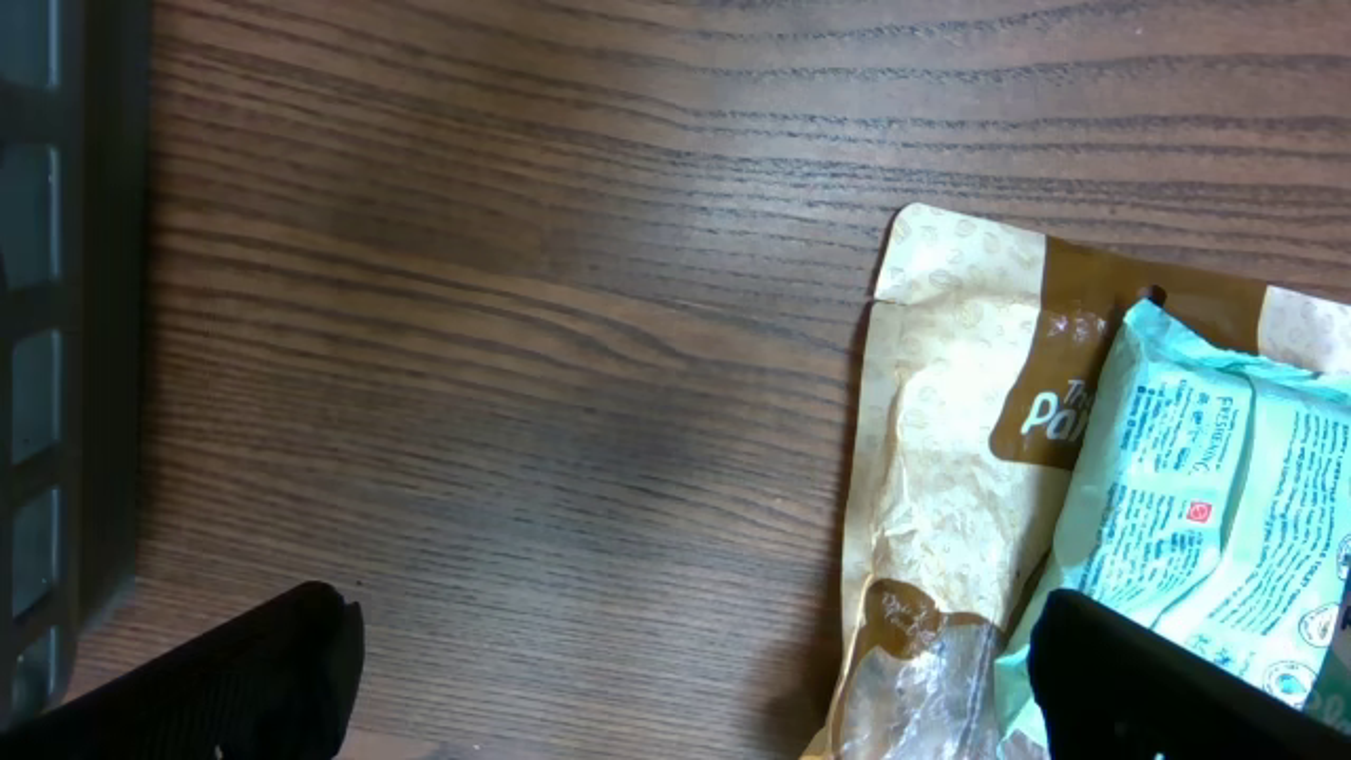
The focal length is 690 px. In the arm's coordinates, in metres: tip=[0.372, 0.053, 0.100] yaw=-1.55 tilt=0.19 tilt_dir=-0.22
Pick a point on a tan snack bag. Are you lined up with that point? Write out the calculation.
Tan snack bag: at (1001, 305)
Where the gripper would land: (657, 399)
Offset right in the image ≈ 0.095 m
Offset up in the image ≈ 0.029 m
Image right, in the arm's axes = (cos(yaw), sin(yaw)) = (cos(-1.55), sin(-1.55)) = (0.021, -1.000)
Image up, in the arm's axes = (-sin(yaw), cos(yaw)) = (1.000, 0.021)
Move = offset right * image right + offset up * image up = 0.095 * (0.021, -1.000) + 0.029 * (1.000, 0.021) = (0.031, -0.094) m
Goal = tip + move = (0.372, 0.053) + (0.031, -0.094) = (0.403, -0.041) m
Length of the move = sqrt(0.031^2 + (-0.094)^2) = 0.099 m
Lined up (within 0.02 m)? 0.099 >= 0.02, so no
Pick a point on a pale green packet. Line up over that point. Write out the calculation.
Pale green packet: at (1204, 528)
Where the gripper would land: (657, 399)
Offset right in the image ≈ 0.141 m
Offset up in the image ≈ -0.024 m
Image right, in the arm's axes = (cos(yaw), sin(yaw)) = (cos(-1.55), sin(-1.55)) = (0.021, -1.000)
Image up, in the arm's axes = (-sin(yaw), cos(yaw)) = (1.000, 0.021)
Move = offset right * image right + offset up * image up = 0.141 * (0.021, -1.000) + (-0.024) * (1.000, 0.021) = (-0.021, -0.142) m
Goal = tip + move = (0.372, 0.053) + (-0.021, -0.142) = (0.351, -0.089) m
Length of the move = sqrt((-0.021)^2 + (-0.142)^2) = 0.144 m
Lined up before the move (within 0.02 m)? 0.144 >= 0.02, so no
